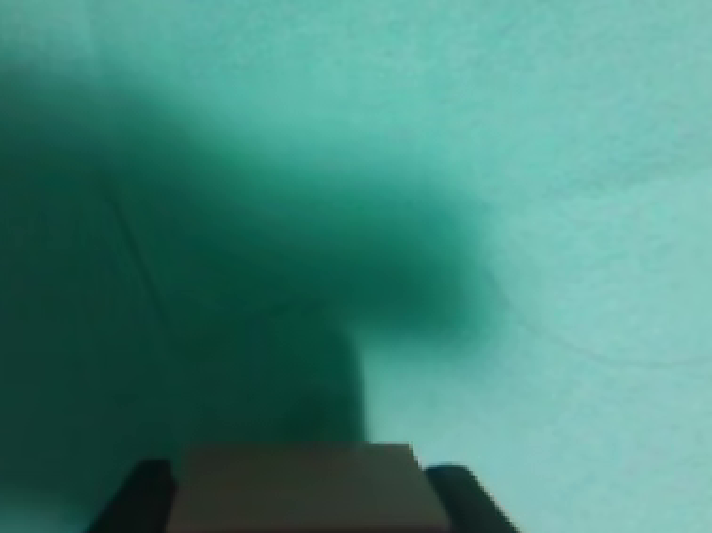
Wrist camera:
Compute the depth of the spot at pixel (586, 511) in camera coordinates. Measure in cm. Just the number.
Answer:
14.7
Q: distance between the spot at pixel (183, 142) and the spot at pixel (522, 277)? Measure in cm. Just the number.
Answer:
5.5
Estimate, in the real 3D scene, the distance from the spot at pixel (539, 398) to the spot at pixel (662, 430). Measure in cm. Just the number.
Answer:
2.0
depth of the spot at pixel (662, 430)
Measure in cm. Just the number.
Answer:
14.7
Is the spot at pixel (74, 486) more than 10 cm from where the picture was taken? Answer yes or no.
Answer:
yes
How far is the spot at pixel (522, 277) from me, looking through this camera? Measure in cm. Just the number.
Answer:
14.3
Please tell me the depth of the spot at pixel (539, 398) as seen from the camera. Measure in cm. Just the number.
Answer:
14.5
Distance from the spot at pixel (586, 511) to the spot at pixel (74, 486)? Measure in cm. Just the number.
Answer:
7.9
